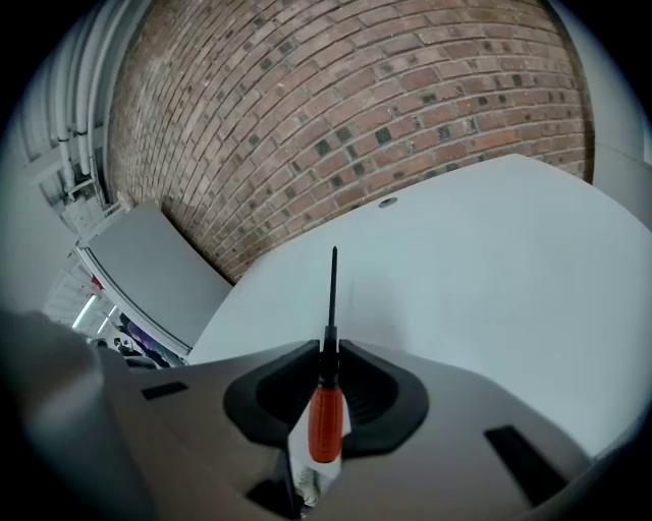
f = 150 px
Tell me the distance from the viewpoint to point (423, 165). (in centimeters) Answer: roughly 38.6 cm
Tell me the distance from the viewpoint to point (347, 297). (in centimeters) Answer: roughly 25.6 cm
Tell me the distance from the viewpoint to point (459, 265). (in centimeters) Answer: roughly 17.3 cm
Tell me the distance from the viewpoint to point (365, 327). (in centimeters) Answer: roughly 19.7 cm
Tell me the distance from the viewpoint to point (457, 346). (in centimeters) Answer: roughly 11.6 cm
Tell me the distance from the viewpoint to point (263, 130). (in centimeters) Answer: roughly 40.1 cm
